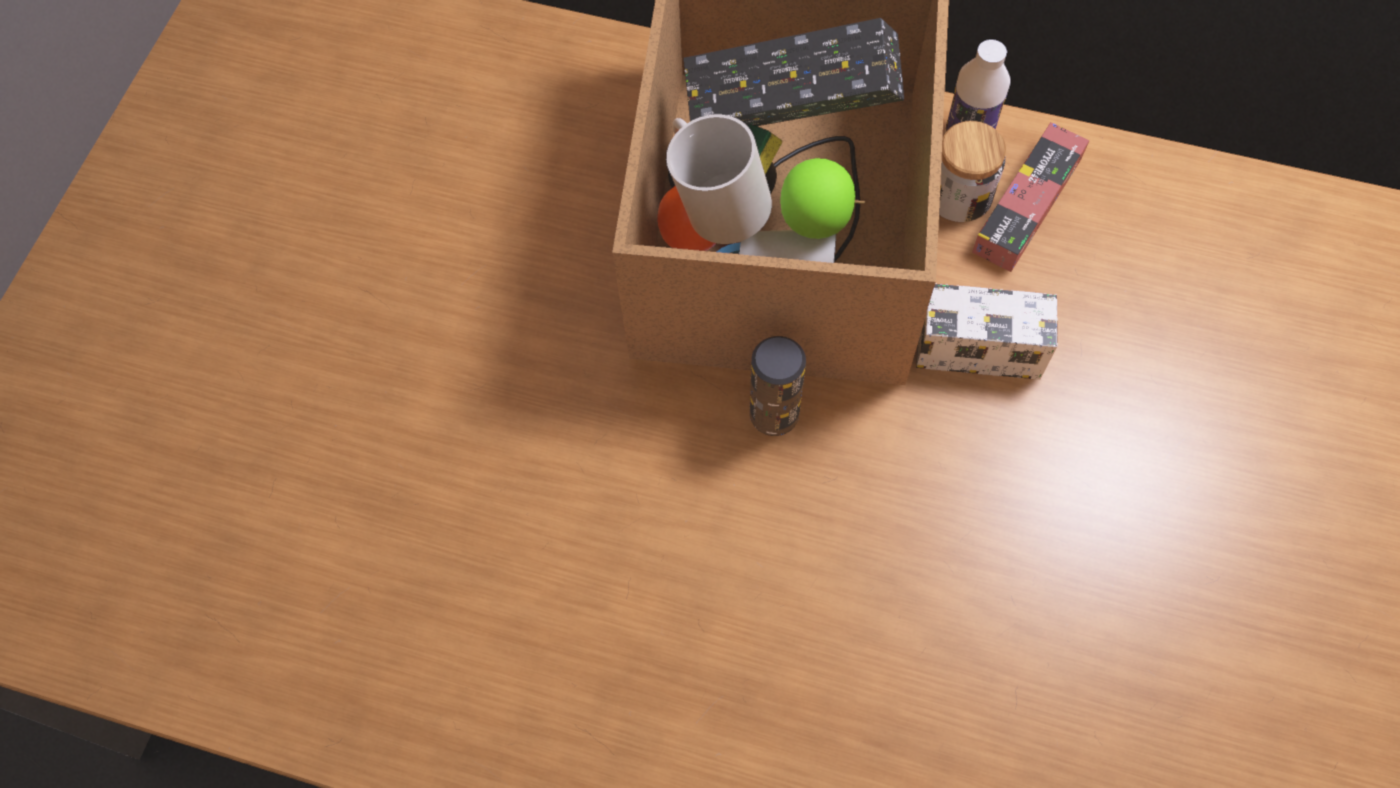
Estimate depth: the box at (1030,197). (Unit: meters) 1.4
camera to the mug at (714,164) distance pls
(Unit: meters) 1.3
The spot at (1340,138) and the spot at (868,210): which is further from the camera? spot at (1340,138)
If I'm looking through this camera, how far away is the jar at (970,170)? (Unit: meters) 1.3
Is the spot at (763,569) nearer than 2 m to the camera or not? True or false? true
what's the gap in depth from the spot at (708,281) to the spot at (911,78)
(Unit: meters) 0.3
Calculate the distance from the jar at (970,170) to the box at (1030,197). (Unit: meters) 0.1
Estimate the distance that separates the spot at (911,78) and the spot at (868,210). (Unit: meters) 0.2
